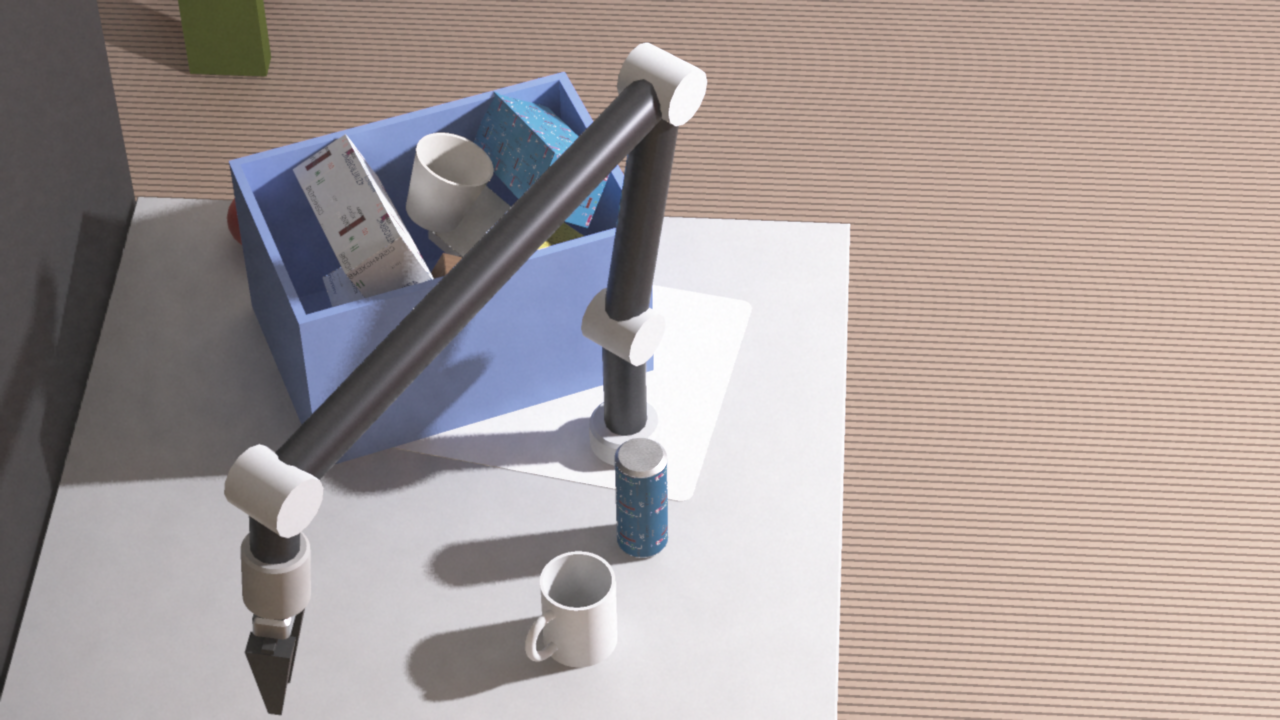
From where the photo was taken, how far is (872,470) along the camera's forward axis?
3.882 m

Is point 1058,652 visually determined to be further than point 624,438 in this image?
Yes

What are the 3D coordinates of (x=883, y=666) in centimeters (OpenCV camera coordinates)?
(31.1, 39.1, 365.4)

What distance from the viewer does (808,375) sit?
3.112 metres

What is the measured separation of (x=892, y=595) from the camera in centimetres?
373.3

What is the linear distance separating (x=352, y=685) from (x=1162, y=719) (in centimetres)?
121.6

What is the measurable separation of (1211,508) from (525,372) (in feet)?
3.932

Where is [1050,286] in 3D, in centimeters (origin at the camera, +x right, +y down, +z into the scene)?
(59.1, -10.6, 411.8)

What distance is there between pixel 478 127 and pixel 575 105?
0.114m

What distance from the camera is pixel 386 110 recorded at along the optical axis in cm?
439.8

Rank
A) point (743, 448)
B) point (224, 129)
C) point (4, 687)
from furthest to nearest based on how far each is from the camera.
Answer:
1. point (224, 129)
2. point (743, 448)
3. point (4, 687)

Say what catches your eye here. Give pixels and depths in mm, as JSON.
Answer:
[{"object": "mug", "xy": [576, 611], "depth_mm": 2779}, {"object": "can", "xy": [641, 497], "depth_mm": 2865}]

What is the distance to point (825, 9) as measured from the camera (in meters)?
4.550

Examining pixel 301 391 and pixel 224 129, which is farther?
pixel 224 129

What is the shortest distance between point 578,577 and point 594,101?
1.671 meters

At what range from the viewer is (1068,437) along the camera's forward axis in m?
3.918

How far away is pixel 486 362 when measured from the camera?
9.872ft

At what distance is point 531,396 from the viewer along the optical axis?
10.082 feet
